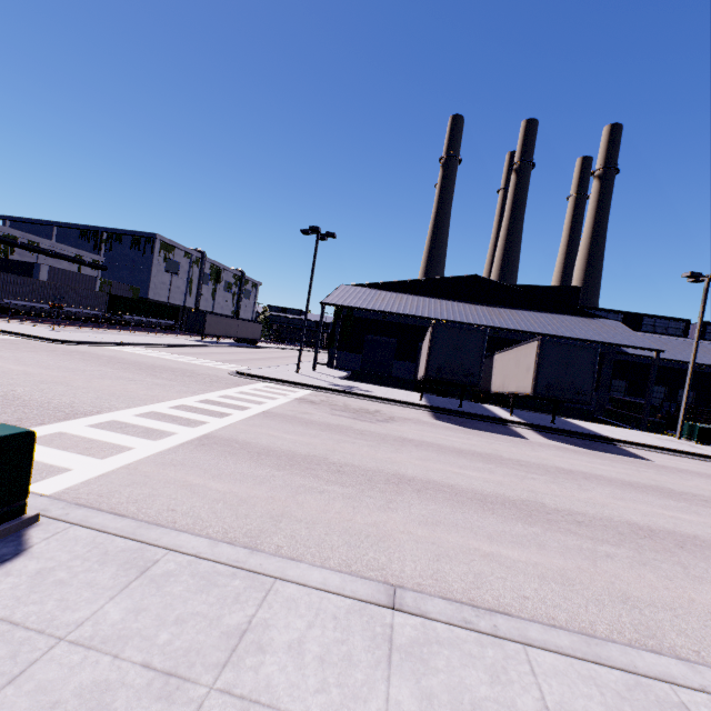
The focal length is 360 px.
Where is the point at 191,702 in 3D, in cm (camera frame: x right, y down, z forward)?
(-112, 237, 243)

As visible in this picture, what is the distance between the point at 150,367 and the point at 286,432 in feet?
40.3

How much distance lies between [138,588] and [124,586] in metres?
0.13

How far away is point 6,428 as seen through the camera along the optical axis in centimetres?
384

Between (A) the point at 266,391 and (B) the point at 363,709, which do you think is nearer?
(B) the point at 363,709

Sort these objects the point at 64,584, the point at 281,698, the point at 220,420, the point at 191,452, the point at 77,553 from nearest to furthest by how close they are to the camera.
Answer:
1. the point at 281,698
2. the point at 64,584
3. the point at 77,553
4. the point at 191,452
5. the point at 220,420

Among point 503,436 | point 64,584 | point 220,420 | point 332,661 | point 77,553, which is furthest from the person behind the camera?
point 503,436

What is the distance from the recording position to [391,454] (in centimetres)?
982

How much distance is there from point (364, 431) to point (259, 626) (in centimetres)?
896

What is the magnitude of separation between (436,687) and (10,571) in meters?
3.94

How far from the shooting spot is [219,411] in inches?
458

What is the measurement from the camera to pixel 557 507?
7852 millimetres

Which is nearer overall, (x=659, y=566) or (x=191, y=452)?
(x=659, y=566)

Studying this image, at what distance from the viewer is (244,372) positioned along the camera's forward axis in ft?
67.2

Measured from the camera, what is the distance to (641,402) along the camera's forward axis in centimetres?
2539

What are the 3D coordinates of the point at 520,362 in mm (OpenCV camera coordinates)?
(8745, 383, 18844)

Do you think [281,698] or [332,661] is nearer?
[281,698]

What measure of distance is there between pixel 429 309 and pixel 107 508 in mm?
25880

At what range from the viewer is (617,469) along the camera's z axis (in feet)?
40.3

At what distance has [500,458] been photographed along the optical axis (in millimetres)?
11312

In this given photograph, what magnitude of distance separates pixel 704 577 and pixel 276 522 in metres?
6.98

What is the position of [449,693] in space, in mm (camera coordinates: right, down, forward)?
(735, 2650, 2785)

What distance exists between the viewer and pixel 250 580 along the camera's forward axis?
12.1 feet
